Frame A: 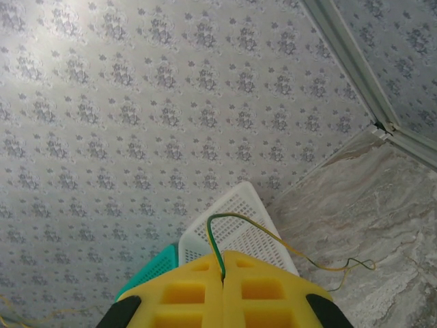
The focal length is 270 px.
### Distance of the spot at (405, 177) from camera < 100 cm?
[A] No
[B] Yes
[B]

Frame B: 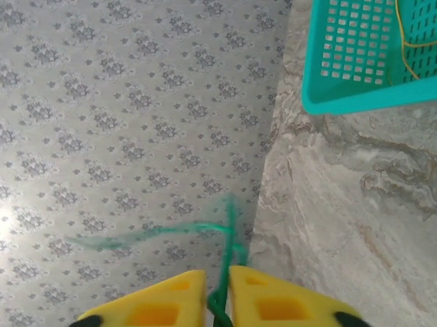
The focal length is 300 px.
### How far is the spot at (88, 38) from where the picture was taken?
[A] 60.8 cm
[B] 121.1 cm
[A]

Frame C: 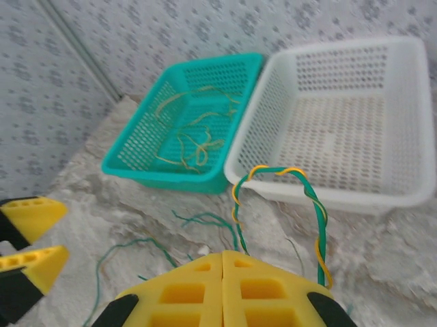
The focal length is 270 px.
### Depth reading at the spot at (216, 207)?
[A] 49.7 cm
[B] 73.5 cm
[A]

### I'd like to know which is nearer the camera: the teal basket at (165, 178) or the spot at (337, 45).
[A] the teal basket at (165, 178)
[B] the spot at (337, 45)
[A]

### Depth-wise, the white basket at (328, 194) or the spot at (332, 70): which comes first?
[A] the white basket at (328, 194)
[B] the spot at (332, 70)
[A]

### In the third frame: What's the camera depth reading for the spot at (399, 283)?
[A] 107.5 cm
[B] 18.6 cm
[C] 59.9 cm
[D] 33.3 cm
[D]

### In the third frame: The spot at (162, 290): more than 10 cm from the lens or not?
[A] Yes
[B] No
[B]

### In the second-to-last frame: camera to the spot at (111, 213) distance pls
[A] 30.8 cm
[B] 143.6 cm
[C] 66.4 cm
[C]

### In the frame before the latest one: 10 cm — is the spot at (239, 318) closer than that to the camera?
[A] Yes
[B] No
[A]

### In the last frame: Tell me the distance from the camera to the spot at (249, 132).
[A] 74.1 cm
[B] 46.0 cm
[B]

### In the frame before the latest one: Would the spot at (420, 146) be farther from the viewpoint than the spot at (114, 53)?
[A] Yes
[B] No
[B]

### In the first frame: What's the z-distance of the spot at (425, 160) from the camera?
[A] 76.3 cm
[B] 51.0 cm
[B]

